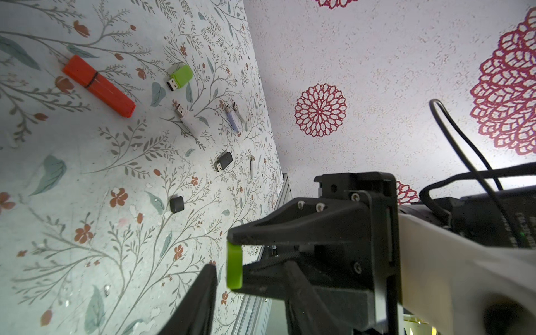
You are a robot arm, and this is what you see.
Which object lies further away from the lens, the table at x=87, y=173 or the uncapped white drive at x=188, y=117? The uncapped white drive.
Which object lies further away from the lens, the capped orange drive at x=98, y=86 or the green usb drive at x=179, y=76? The green usb drive.
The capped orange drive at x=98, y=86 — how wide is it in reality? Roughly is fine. Approx. 18 mm.
